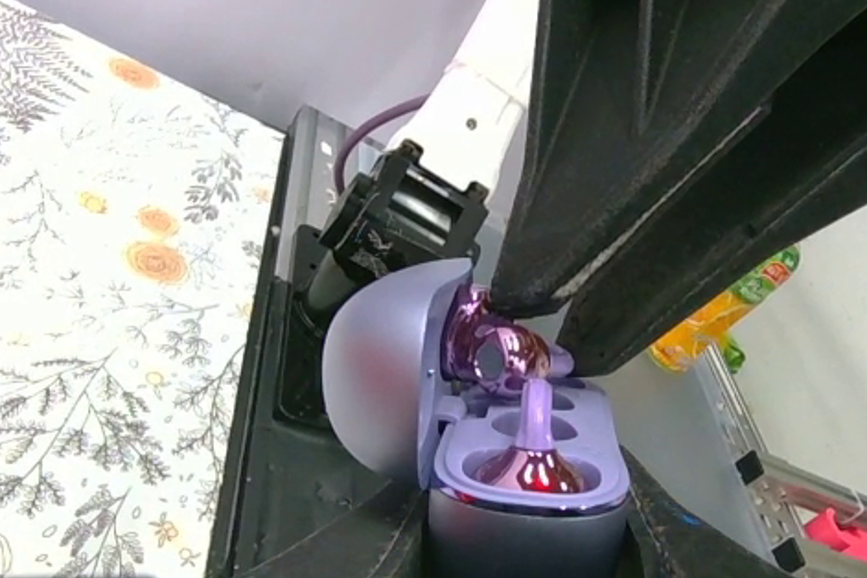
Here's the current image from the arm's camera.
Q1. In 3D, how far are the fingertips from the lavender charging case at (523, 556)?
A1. 2.4 inches.

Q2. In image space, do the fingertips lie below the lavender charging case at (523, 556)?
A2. No.

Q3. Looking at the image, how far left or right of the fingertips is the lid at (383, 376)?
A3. 0.8 inches left.

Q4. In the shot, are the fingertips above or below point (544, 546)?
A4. Above.

